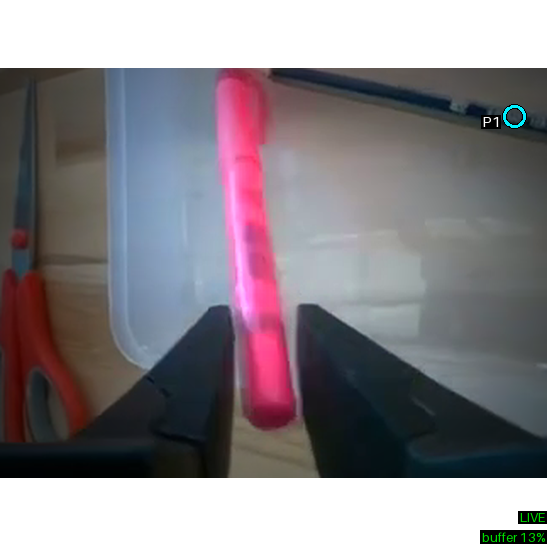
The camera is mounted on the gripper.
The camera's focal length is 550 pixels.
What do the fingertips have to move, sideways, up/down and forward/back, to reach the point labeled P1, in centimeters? It needs 7.2 cm to the right, 3.3 cm up and 6.0 cm forward.
